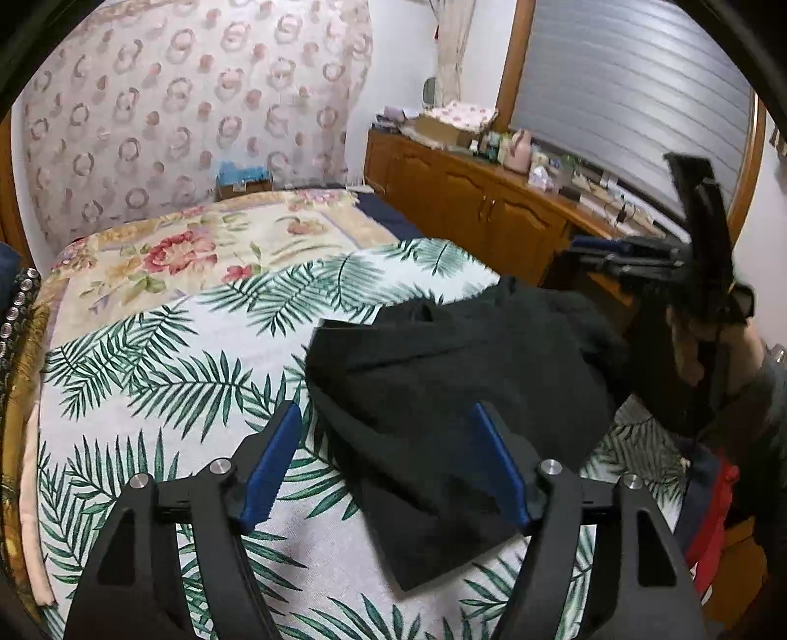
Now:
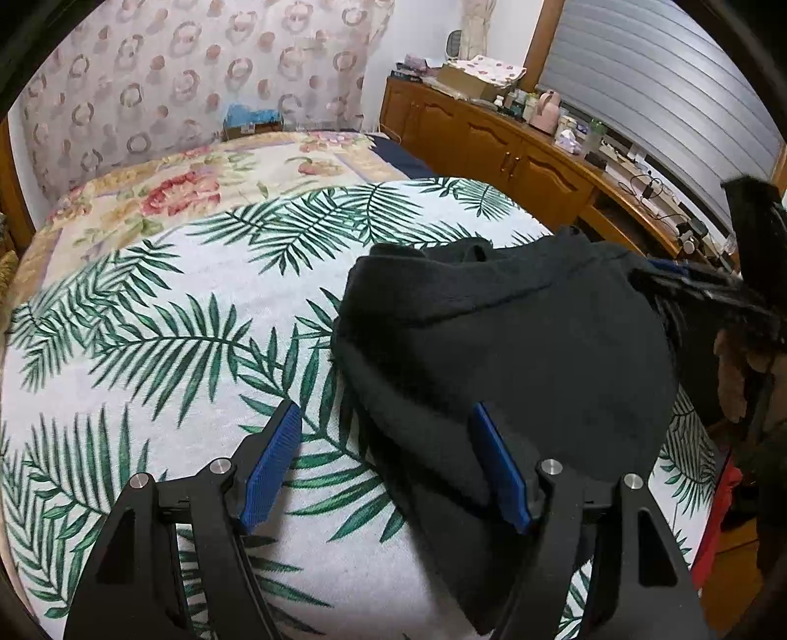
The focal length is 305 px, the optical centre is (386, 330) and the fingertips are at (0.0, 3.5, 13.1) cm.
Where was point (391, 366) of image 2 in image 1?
[347, 403]
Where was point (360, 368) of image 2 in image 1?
[326, 403]
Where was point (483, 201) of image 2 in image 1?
[439, 260]
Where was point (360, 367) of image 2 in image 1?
[326, 402]
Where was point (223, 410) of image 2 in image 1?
[233, 431]
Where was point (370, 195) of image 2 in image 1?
[341, 265]
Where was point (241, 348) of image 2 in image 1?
[245, 389]
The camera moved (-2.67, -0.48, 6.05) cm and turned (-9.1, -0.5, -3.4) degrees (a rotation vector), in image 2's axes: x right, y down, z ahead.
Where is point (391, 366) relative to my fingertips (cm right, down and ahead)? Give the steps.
Match in image 1: (347, 403)
Lens distortion: small
With the camera's turn undone = (347, 403) rotated by (9.1, 0.5, 3.4) degrees = (348, 351)
Shift in x = 348 − 391 = -43 px
Pixels from centre = 348 − 386 = -38 px
Depth = (focal length × move right − pixels from centre × move ahead) ÷ shift = (305 × (-2.67) − (-38) × 6.05) ÷ (-43) = (-814.35 − (-229.9)) ÷ (-43) = -584.45 ÷ (-43) = 13.6 cm
Right of the camera = (x − centre x) × depth ÷ focal length = (391 − 386) × 13.6 ÷ 305 = 0.2 cm
Down from the camera = (y − centre y) × depth ÷ focal length = (366 − 330) × 13.6 ÷ 305 = 1.6 cm
From the fingertips = (right, down, depth) − fingertips = (0.2, 1.6, 13.6) − (0.0, 3.5, 13.1) = (0.2, -1.9, 0.5) cm
Would the fingertips close on that exact spot? maybe
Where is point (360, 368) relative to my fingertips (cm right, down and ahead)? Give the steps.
Match in image 1: (326, 403)
Lens distortion: too large to triangulate
Depth by eye ≈ 12.9 cm
Right of the camera = (x − centre x) × depth ÷ focal length = (360 − 386) × 12.9 ÷ 305 = -1.1 cm
Down from the camera = (y − centre y) × depth ÷ focal length = (368 − 330) × 12.9 ÷ 305 = 1.6 cm
From the fingertips = (right, down, depth) − fingertips = (-1.1, 1.6, 12.9) − (0.0, 3.5, 13.1) = (-1.1, -1.9, -0.2) cm
Would the fingertips close on that exact spot? no
